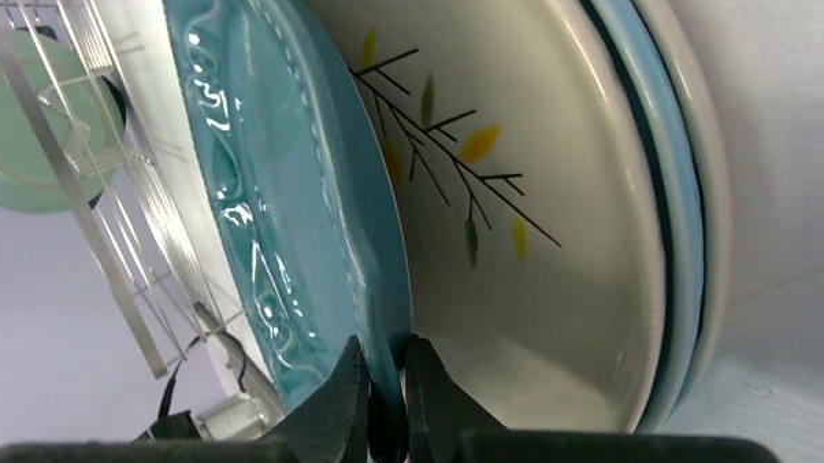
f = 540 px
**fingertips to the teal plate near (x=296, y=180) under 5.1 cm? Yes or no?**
No.

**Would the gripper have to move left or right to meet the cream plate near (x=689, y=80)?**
Right.

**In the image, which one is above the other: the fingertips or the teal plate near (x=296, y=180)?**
The teal plate near (x=296, y=180).

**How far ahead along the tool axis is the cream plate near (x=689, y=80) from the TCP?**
7 mm.

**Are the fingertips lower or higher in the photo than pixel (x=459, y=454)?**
Higher.

